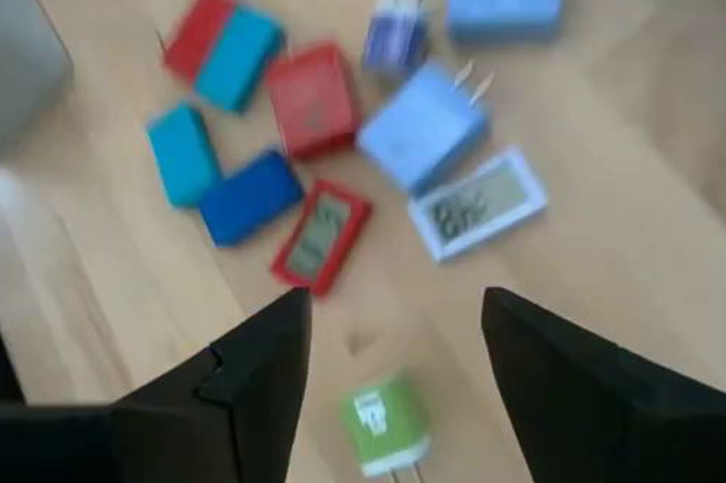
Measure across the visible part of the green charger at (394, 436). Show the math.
Actual span ≈ 3.7 cm
Opposite edges: (355, 451), (427, 424)
Span in the image = √((427 - 355)² + (451 - 424)²) = 77 px
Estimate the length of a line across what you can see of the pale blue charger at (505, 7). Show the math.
Actual span ≈ 5.5 cm
Opposite edges: (446, 7), (560, 7)
Span in the image = 560 - 446 = 114 px
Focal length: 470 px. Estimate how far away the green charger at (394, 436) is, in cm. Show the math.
Depth = focal length × actual span / span in the image = 470 × 3.7 / 77 = 22.6 cm
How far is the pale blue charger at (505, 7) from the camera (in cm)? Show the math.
Depth = focal length × actual span / span in the image = 470 × 5.5 / 114 = 22.7 cm
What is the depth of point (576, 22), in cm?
24.2
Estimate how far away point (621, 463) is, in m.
0.060
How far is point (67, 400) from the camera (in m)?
0.319
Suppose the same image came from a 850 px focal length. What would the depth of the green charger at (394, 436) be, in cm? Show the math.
Depth = focal length × actual span / span in the image = 850 × 3.7 / 77 = 40.8 cm
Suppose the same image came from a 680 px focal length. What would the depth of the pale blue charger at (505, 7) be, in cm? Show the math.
Depth = focal length × actual span / span in the image = 680 × 5.5 / 114 = 32.8 cm
